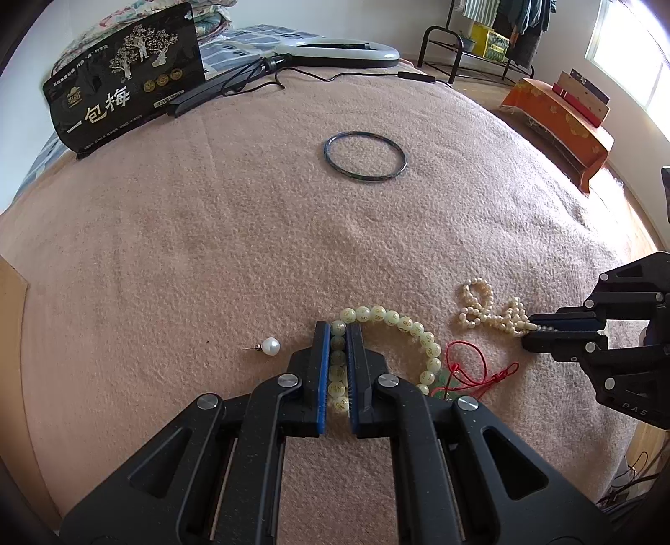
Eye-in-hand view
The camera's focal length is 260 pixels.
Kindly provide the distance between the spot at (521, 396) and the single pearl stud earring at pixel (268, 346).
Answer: around 14.8 cm
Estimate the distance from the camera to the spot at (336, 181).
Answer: around 18.2 cm
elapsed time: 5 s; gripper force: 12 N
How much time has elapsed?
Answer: 5 s
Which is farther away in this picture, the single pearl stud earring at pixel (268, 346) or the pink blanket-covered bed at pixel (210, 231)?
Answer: the pink blanket-covered bed
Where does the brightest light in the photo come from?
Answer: Bright light comes in through the window at the upper right.
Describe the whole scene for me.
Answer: Black robot grippers reach over a bed with a pale pink cover, where pearl jewelry, a dark bangle and a red cord are laid out. A black package with tree pictures and a pale device with a black cable sit toward the back. Behind the bed are a clothes rack, a small table with an orange cloth and a bright window.
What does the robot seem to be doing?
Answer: Picking up a string of pearls
